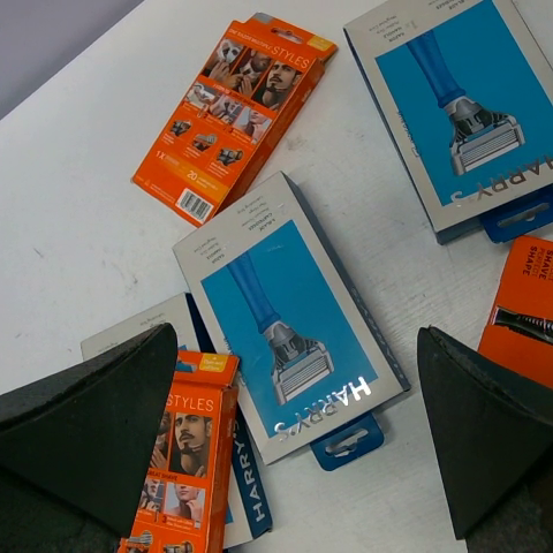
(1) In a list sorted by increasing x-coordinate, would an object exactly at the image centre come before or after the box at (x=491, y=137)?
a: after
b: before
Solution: b
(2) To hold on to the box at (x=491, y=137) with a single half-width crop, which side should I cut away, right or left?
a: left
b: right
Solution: a
